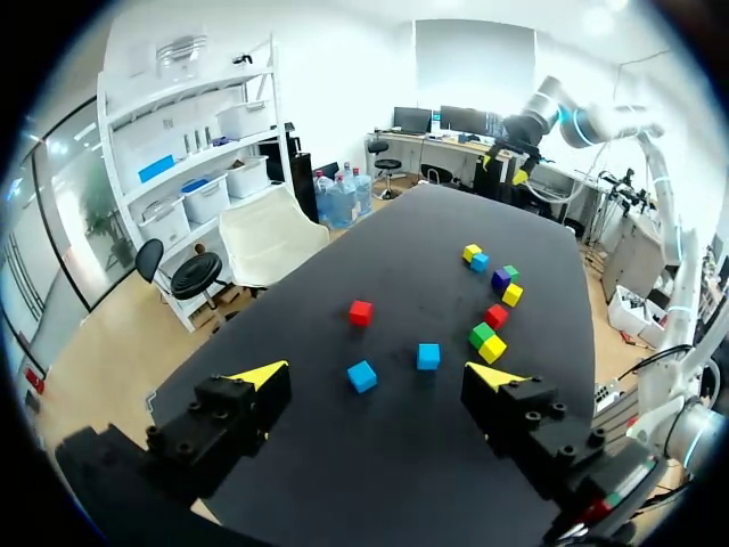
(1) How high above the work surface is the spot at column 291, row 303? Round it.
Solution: Its height is 0 centimeters.
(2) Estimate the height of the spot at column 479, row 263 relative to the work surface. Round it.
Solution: It's 2 centimeters up.
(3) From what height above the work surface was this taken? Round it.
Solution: The camera is at 33 centimeters.
